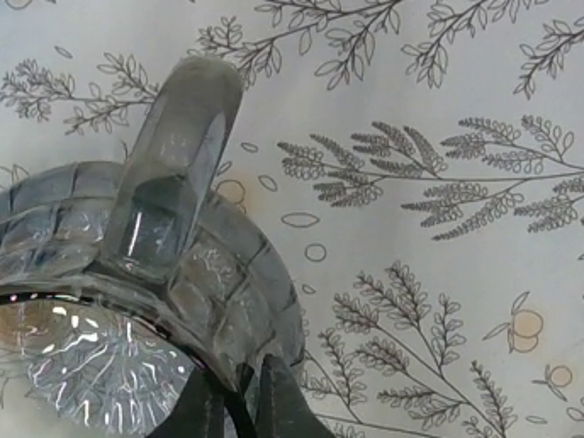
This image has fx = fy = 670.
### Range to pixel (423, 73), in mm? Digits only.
205

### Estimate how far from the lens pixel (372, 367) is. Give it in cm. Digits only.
21.1

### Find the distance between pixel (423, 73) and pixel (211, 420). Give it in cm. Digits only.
13.8

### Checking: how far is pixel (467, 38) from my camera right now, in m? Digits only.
0.204

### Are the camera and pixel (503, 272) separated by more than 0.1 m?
Yes.

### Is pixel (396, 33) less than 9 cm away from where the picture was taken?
No.

